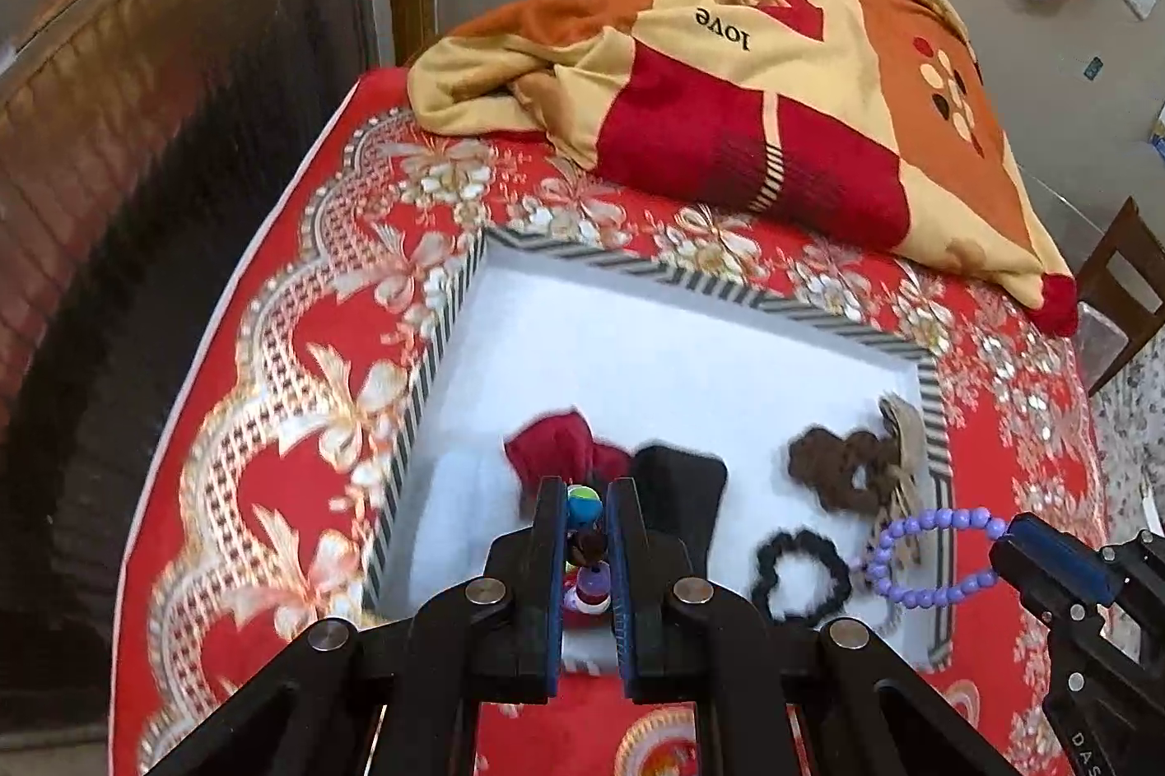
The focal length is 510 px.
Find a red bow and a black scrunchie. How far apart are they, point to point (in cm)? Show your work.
Red bow: pixel (557, 450), depth ≈ 24.1 cm
Black scrunchie: pixel (800, 578), depth ≈ 26.1 cm
Offset in the image plane ≈ 16.2 cm
Depth offset = 26.1 - 24.1 = 2.0 cm
Total distance = sqrt(offset in the image plane^2 + depth offset^2) = sqrt(16.2^2 + 2.0^2) = 16.3 cm
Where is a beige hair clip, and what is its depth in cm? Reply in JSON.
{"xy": [907, 438], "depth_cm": 28.0}
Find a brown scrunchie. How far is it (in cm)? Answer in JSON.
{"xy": [837, 466], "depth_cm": 27.0}
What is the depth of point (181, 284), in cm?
34.5
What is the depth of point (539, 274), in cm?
32.1
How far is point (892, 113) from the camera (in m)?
0.38
